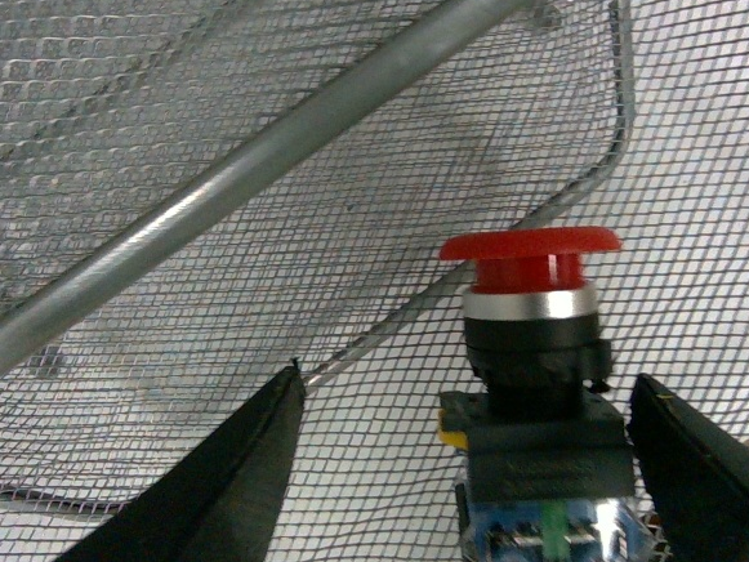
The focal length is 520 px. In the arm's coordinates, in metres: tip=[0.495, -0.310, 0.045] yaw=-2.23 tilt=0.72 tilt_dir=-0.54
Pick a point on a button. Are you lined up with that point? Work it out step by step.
Button: at (531, 333)
Where the gripper would land, going straight down: (457, 369)
Gap right in the image ~ 0.013 m
Gap up in the image ~ 0.006 m
Image right, in the arm's axes = (cos(yaw), sin(yaw)) = (cos(-2.23), sin(-2.23)) = (-0.612, -0.790)
Image up, in the arm's axes = (-sin(yaw), cos(yaw)) = (0.790, -0.612)
Move = gap right * image right + gap up * image up = 0.013 * (-0.612, -0.790) + 0.006 * (0.790, -0.612) = (-0.003, -0.014) m
Goal = tip + move = (0.495, -0.310) + (-0.003, -0.014) = (0.492, -0.324) m
Distance to move = sqrt((-0.003)**2 + (-0.014)**2) = 0.014 m
Lined up (within 0.02 m)? 0.014 < 0.02, so yes
